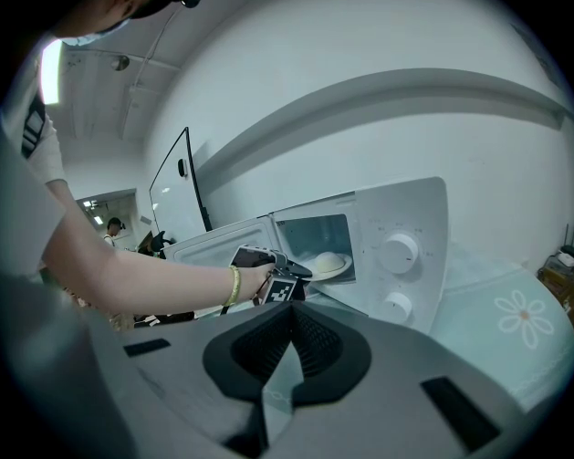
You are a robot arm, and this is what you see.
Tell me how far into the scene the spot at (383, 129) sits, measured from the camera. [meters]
0.493
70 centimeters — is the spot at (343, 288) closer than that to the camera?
yes
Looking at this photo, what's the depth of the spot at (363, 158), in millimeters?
579
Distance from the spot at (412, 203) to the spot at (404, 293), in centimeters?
10.5
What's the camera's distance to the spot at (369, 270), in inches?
6.6
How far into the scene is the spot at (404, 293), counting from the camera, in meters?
0.124
